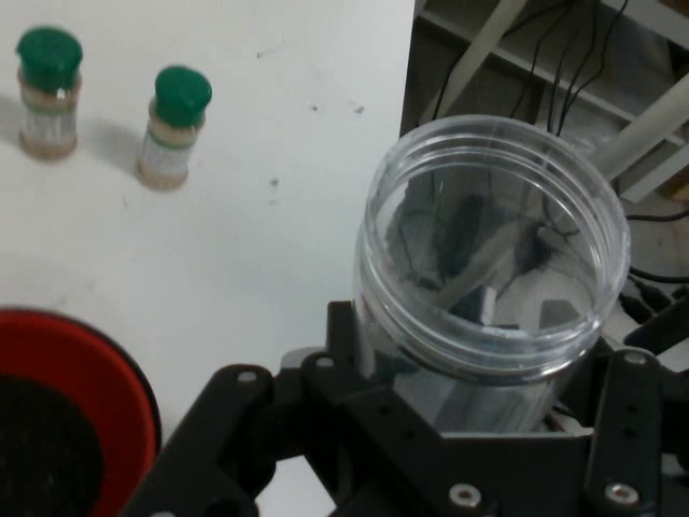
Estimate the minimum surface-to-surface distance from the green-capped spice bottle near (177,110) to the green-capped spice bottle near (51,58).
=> 4 cm
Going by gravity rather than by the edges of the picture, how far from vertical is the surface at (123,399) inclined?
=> 24 deg
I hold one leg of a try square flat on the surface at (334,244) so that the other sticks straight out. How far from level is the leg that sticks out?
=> 90 deg
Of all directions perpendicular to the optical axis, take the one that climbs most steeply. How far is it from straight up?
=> 54 deg
